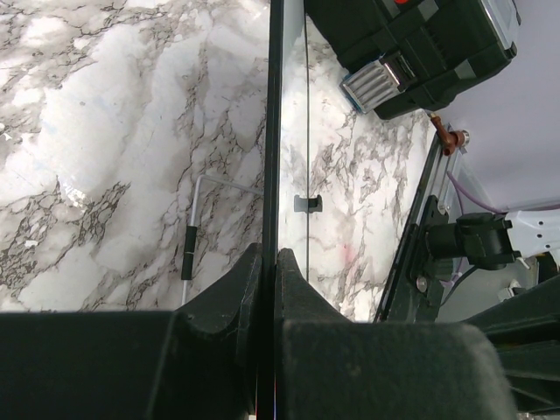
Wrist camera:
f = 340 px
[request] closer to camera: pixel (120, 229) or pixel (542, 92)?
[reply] pixel (120, 229)
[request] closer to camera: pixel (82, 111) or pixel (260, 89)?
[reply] pixel (82, 111)
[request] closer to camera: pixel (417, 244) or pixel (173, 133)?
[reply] pixel (173, 133)
